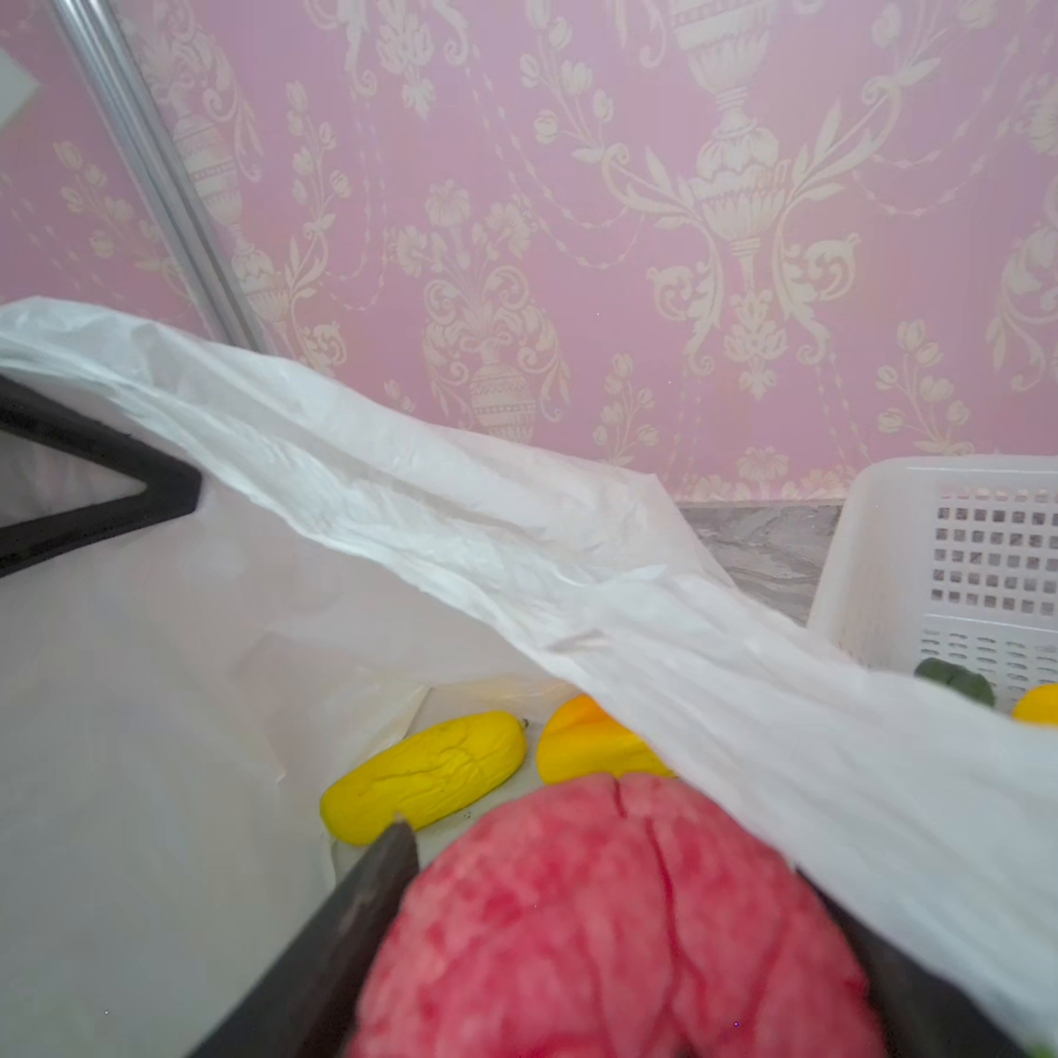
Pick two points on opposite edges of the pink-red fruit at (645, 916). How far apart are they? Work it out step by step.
Physical span ≈ 5.1 cm
Edge pixels: (398, 916), (829, 916)
Span in pixels = 829 − 398 = 431 px
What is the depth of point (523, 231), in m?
0.568
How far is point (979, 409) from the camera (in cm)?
52.0
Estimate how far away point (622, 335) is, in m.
0.587
